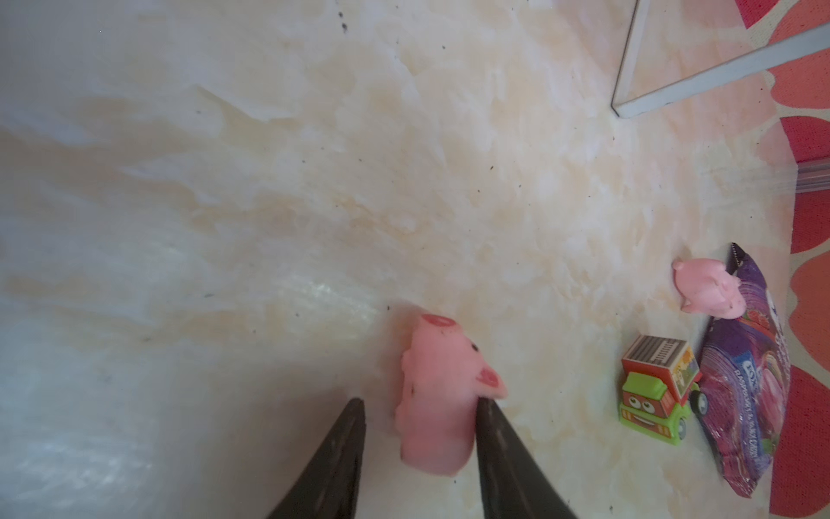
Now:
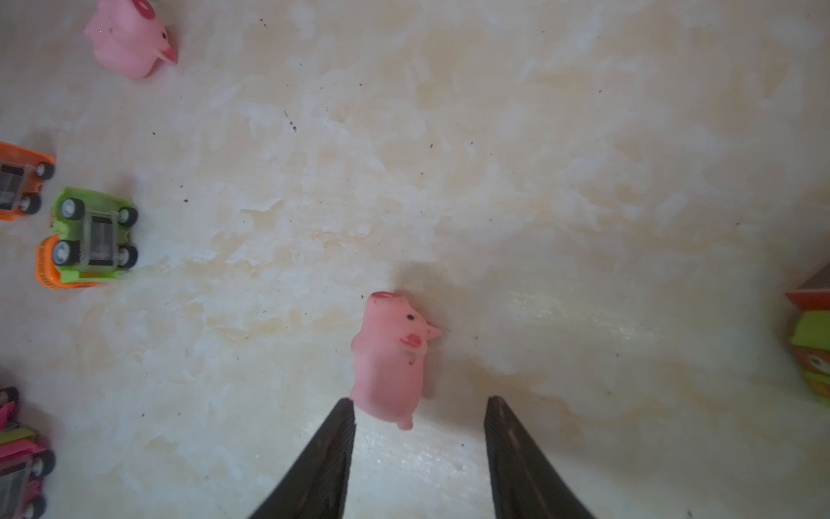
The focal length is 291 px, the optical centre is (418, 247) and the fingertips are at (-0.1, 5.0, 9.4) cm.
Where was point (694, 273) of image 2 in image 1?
[598, 339]
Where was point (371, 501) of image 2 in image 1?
out of view
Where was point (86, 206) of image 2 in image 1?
out of view
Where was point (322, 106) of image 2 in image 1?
[392, 31]
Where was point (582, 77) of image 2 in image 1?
[584, 179]
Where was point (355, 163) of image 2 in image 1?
[416, 136]
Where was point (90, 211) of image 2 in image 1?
out of view
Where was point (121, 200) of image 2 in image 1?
out of view
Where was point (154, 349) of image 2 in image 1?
out of view
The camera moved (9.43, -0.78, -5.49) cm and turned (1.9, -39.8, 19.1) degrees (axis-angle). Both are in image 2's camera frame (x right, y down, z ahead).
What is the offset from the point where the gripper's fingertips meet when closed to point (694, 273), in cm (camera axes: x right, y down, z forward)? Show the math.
In image 1: (598, 339)
Lens distortion: small
Corrected for the turn = (598, 339) rotated by (-1.9, 39.8, -19.1) degrees = (1417, 269)
Parallax in x = 1417 - 694 = 723 px
Pixels from centre = 1417 - 418 = 999 px
Depth = (focal length * move right - pixels from centre * move ahead) / parallax = (291 * 9.43 - 999 * (-5.49)) / 723 = (2744.13 - (-5484.51)) / 723 = 8228.64 / 723 = 11.4 cm
Right of the camera = (x - centre x) * depth / focal length = (694 - 418) * 11.4 / 291 = 10.8 cm
Down from the camera = (y - centre y) * depth / focal length = (273 - 247) * 11.4 / 291 = 1.0 cm
Offset = (right, down, depth) - fingertips = (10.8, 1.0, 11.4) - (-0.1, 5.0, 9.4) = (10.9, -4.0, 2.0) cm
Is that point where the fingertips would close? no
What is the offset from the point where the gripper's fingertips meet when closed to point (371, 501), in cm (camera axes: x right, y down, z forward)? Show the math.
In image 1: out of view, so can't triangulate
Depth by eye ≈ 13.1 cm
Right of the camera ≈ -2.1 cm
Down from the camera ≈ 10.8 cm
Offset = (right, down, depth) - fingertips = (-2.1, 10.8, 13.1) - (-0.1, 5.0, 9.4) = (-2.0, 5.8, 3.7) cm
Is that point where the fingertips would close? no
